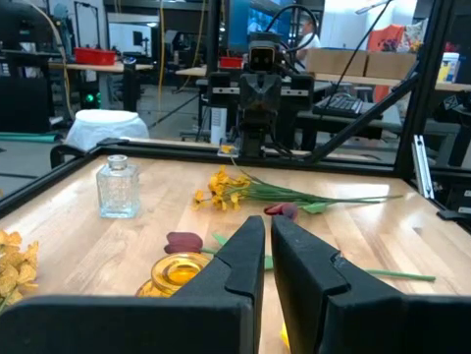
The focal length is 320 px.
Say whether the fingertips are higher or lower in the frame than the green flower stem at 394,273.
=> Higher.
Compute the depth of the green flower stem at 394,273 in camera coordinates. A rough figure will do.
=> 402 millimeters.
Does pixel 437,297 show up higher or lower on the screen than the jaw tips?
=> Lower.
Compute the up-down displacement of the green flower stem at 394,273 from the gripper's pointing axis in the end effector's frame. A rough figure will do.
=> Down: 193 millimeters.
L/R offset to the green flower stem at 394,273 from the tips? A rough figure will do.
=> Right: 189 millimeters.
